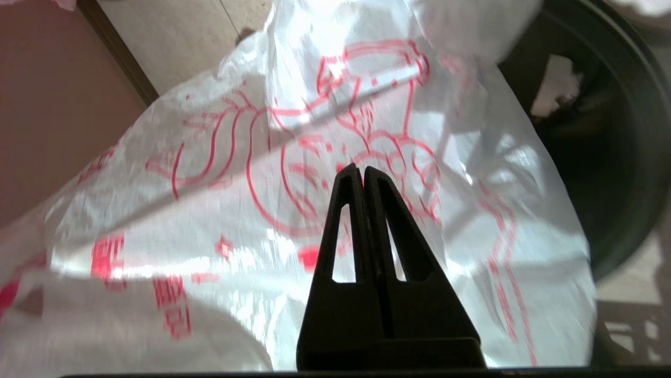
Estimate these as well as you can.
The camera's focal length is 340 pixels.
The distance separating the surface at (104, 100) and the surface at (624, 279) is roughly 97 cm.
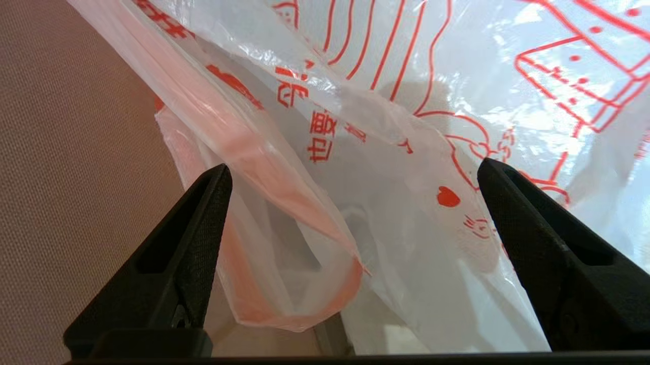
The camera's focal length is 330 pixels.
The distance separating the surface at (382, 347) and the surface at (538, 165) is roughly 26 cm.
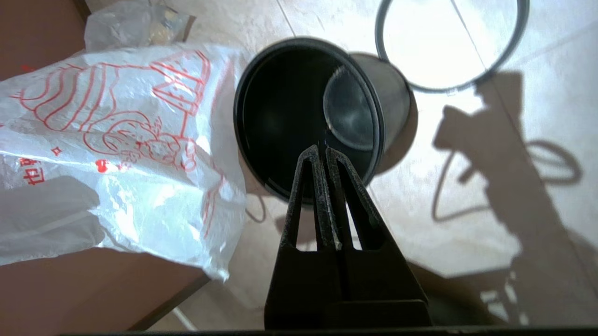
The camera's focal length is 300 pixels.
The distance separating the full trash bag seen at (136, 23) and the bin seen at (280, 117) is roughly 59 cm.
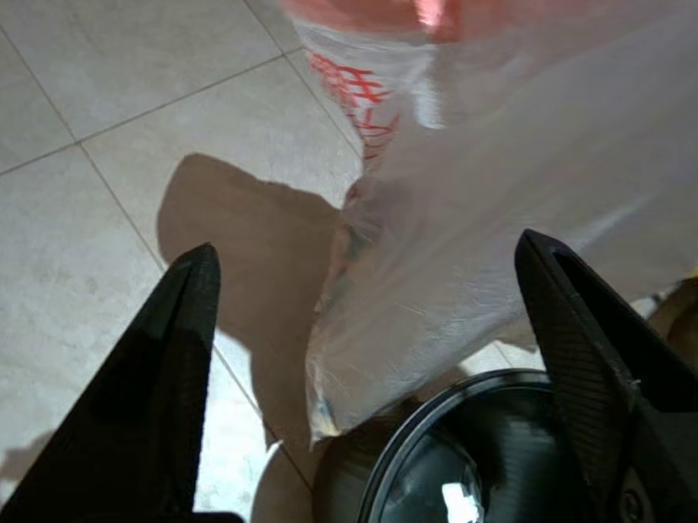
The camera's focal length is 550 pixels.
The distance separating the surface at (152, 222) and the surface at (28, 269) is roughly 14 cm.
